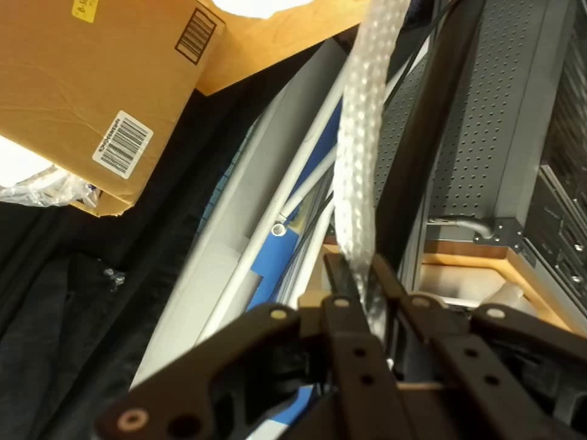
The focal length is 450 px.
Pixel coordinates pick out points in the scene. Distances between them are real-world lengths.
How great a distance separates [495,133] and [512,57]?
229mm

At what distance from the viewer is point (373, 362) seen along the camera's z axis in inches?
3.63

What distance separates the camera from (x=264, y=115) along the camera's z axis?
1.273 m

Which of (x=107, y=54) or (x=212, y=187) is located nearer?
(x=107, y=54)

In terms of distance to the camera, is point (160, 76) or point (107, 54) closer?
point (107, 54)

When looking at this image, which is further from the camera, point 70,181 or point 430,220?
point 430,220

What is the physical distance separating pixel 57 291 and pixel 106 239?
0.137m

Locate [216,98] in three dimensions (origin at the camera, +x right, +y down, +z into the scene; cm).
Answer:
(-17.4, -27.2, 100.3)

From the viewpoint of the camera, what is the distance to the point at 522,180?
96.3 centimetres

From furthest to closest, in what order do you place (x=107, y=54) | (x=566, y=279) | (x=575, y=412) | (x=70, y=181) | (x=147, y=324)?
(x=566, y=279), (x=147, y=324), (x=70, y=181), (x=107, y=54), (x=575, y=412)

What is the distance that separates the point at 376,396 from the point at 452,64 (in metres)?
0.313

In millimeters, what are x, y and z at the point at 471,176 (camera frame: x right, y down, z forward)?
(403, -99, 1042)

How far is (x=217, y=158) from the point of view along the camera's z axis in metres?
1.037

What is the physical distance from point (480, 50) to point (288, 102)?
0.554 m

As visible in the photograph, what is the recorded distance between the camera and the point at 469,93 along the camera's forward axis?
3.822ft

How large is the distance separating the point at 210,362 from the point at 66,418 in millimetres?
949

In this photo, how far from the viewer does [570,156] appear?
3.741 feet

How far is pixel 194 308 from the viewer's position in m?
1.191

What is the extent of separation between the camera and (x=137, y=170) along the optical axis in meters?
0.578

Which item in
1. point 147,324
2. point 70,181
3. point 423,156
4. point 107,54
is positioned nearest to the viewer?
point 423,156

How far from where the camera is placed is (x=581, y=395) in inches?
3.95

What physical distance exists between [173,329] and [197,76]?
2.341 feet

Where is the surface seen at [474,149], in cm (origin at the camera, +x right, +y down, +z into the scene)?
(42.3, -16.5, 107.1)
